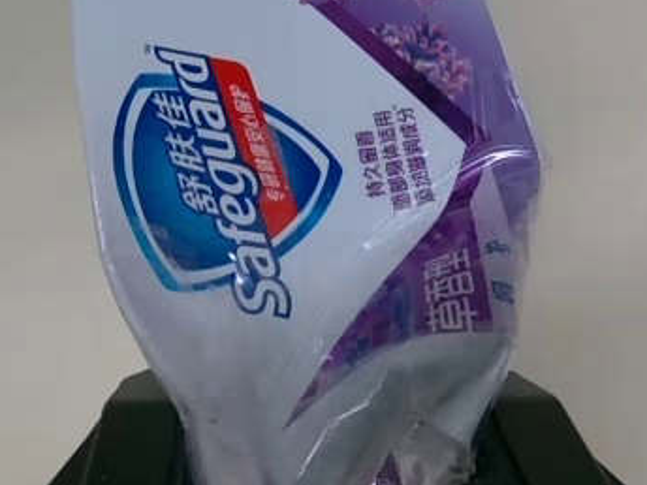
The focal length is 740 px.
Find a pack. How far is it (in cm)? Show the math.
Location: (315, 156)
Endpoints: (99, 231), (538, 172)
Size in pixels = √((538 − 99)² + (231 − 172)²) = 443 px
Actual size ≈ 5.3 cm
Depth = focal length × actual size / size in pixels = 740 × 5.3 / 443 = 8.9 cm
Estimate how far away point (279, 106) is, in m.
0.09
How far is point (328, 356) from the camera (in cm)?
7.3
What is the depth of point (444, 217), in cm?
8.1
